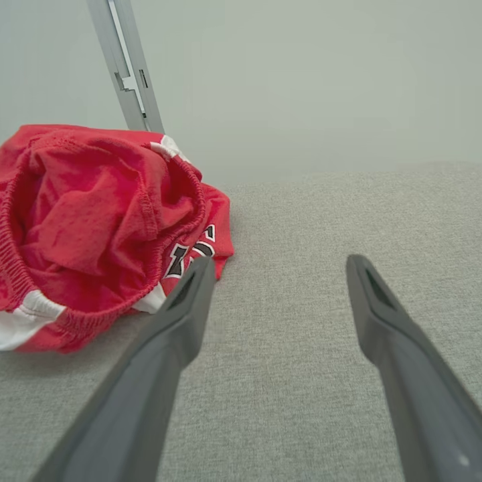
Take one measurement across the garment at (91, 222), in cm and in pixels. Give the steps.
True size ≈ 14.4 cm
Endpoints: (81, 346), (99, 129)
Size in the image = √((99 − 81)² + (346 − 129)²) = 218 px
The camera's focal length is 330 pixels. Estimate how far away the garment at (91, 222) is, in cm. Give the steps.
Depth = focal length × true size / size in the image = 330 × 14.4 / 218 = 21.8 cm
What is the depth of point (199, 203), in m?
0.27
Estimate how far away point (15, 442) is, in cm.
18.6
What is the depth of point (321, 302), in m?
0.25
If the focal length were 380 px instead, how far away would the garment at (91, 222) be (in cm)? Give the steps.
Depth = focal length × true size / size in the image = 380 × 14.4 / 218 = 25.1 cm
